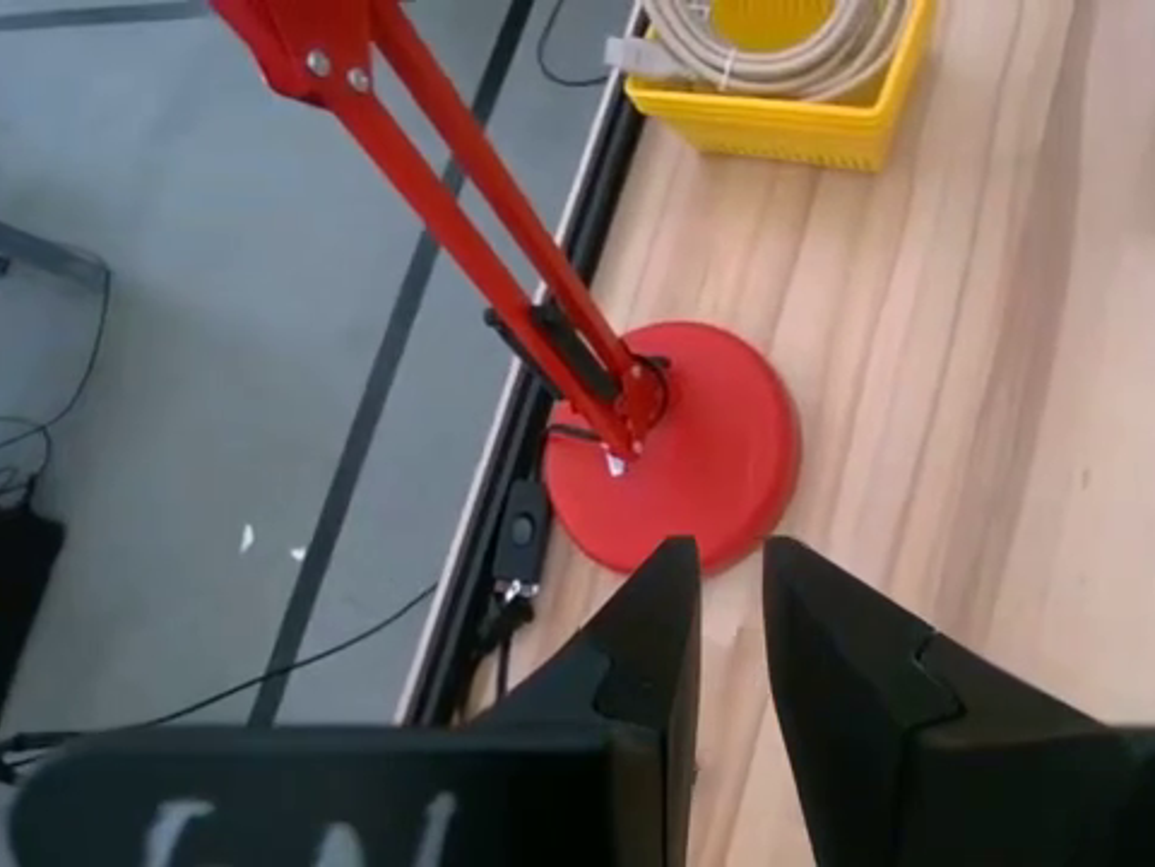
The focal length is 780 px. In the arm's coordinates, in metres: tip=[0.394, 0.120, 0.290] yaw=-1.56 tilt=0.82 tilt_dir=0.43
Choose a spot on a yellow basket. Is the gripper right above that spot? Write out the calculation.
Yellow basket: pixel (826, 133)
Going straight down, the gripper lands at: (943, 701)
Error right in the image ≈ -0.016 m
Error up in the image ≈ 0.277 m
Image right, in the arm's axes = (cos(yaw), sin(yaw)) = (cos(-1.56), sin(-1.56)) = (0.011, -1.000)
Image up, in the arm's axes = (-sin(yaw), cos(yaw)) = (1.000, 0.011)
Move = error right * image right + error up * image up = -0.016 * (0.011, -1.000) + 0.277 * (1.000, 0.011) = (0.277, 0.019) m
Target = tip + move = (0.394, 0.120) + (0.277, 0.019) = (0.671, 0.139) m
Distance to move = sqrt(0.277^2 + 0.019^2) = 0.278 m
Lined up (within 0.02 m)? 0.278 >= 0.02, so no
